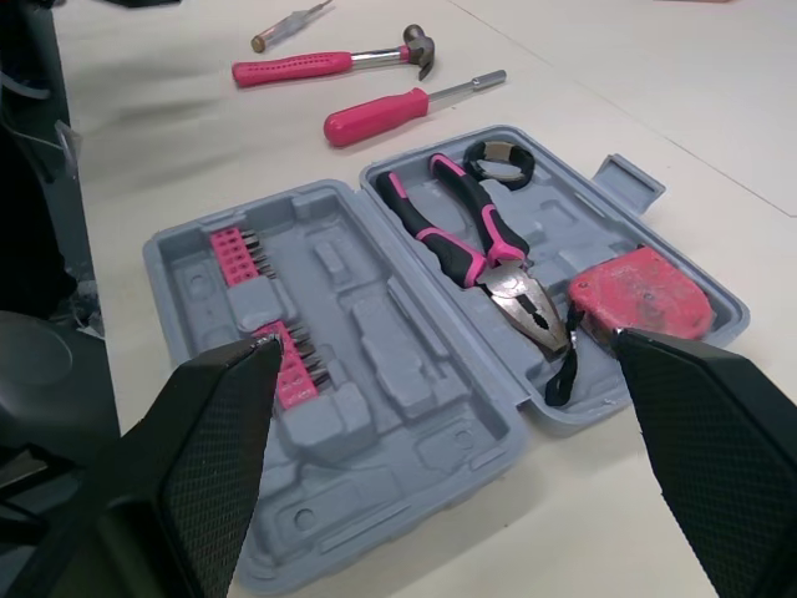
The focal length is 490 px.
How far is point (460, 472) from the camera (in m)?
0.189
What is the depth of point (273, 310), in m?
0.240
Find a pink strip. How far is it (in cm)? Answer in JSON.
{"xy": [502, 249], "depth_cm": 25.6}
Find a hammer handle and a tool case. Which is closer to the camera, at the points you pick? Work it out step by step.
Hammer handle: pixel (328, 62), depth ≈ 44.1 cm
Tool case: pixel (414, 424), depth ≈ 21.5 cm
Comparison: 21.5 < 44.1
Closer: tool case
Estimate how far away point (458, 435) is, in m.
0.210
